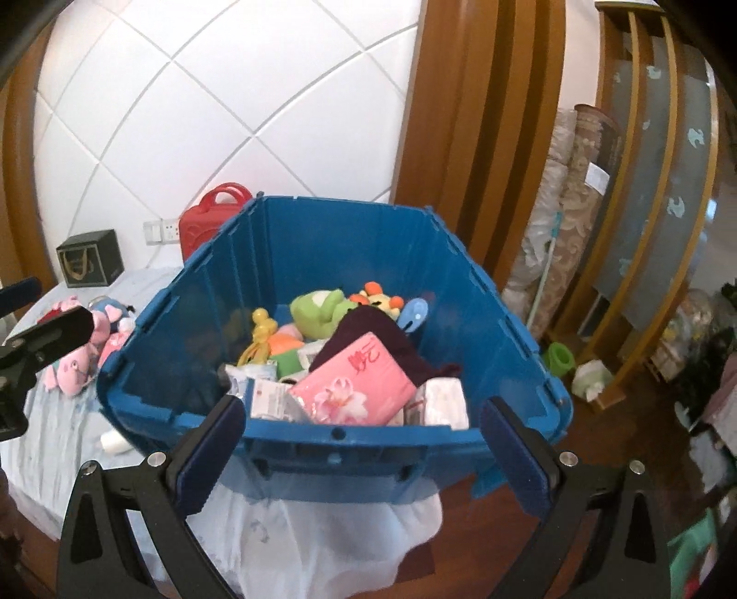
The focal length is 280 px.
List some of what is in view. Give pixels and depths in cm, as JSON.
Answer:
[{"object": "glossy pink tissue pack", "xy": [354, 387], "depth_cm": 26.4}, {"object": "rigid blue plastic crate", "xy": [322, 453], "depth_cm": 17.1}]

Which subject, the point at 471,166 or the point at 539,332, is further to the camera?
the point at 539,332

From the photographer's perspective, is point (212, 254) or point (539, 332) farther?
point (539, 332)

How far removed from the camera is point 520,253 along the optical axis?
2.898ft

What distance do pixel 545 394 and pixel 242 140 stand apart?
0.898m

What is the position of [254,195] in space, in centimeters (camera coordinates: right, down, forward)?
(-33.6, -36.5, 77.4)

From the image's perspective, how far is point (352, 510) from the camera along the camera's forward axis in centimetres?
35.0

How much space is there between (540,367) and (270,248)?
606mm

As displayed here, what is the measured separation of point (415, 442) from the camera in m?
0.170

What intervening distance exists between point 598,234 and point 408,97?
36.17 inches

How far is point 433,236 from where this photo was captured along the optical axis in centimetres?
53.4

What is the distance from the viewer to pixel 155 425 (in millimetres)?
150

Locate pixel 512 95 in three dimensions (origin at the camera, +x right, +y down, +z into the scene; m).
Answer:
(0.425, -0.620, 0.543)

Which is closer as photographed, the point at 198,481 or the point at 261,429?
the point at 198,481

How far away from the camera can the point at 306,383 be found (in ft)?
0.845

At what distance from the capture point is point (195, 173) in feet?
2.245

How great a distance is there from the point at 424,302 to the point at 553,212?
72.0 cm

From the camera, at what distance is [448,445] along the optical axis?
0.569ft
